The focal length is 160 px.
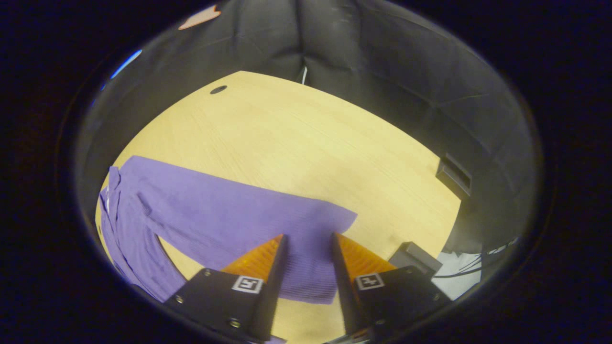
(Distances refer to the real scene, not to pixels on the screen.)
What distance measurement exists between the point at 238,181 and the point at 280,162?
0.061m

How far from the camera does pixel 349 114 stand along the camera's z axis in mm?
240

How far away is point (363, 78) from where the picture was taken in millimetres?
385

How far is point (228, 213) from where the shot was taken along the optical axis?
5.97 inches

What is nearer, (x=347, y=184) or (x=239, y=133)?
(x=347, y=184)

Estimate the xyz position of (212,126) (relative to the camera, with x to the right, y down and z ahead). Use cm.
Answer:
(-18.0, -10.7, 23.5)

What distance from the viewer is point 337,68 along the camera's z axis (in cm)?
41.3

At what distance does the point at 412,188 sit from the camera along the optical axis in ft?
0.559

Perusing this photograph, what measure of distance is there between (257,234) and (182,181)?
5.93 inches

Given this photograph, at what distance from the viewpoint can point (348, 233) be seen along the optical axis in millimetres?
147

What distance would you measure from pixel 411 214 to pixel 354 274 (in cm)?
12.9

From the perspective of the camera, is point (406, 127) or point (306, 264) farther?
point (406, 127)

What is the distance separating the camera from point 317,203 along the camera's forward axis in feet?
0.532

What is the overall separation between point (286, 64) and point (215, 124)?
1.510 feet

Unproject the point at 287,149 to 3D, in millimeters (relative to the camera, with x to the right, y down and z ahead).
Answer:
(-27, -41, 202)

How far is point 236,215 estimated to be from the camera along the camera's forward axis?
151mm

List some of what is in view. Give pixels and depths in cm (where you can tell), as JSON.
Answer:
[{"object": "table", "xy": [306, 143], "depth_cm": 20.7}, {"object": "dark box", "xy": [453, 174]}]

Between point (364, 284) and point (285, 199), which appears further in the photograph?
point (285, 199)
